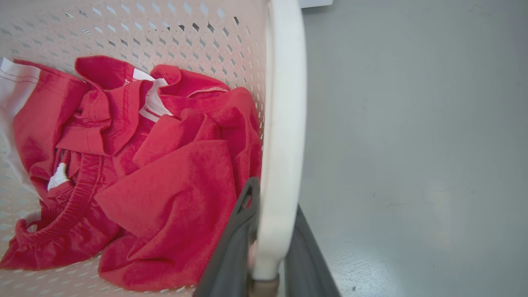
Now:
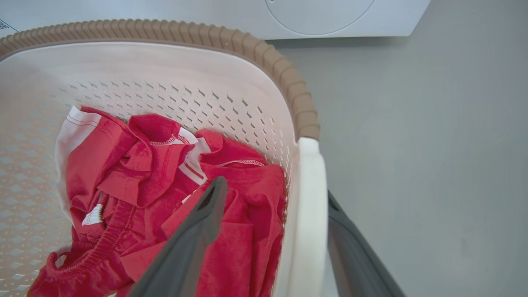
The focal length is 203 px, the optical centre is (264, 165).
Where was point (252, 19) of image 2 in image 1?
out of view
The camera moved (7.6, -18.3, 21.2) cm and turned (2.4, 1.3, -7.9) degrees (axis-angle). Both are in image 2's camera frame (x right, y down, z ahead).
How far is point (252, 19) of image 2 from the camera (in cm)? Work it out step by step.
In image 1: out of view, so can't triangulate
Estimated depth ≈ 18.9 cm
